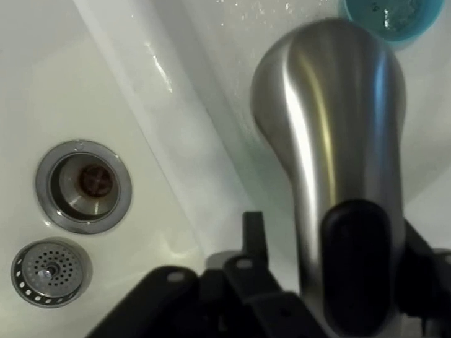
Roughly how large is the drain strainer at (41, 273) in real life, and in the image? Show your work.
Actual size ≈ 8.1 cm
Edges: (11, 273), (83, 273)
Apparent size = 83 - 11 = 72 px
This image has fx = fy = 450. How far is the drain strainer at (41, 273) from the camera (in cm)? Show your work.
Depth = focal length × actual size / apparent size = 450 × 8.1 / 72 = 50.6 cm
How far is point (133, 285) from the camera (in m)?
0.56
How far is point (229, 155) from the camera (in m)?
0.37
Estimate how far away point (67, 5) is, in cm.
48.9
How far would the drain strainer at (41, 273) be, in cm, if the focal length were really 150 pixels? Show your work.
Depth = focal length × actual size / apparent size = 150 × 8.1 / 72 = 16.9 cm
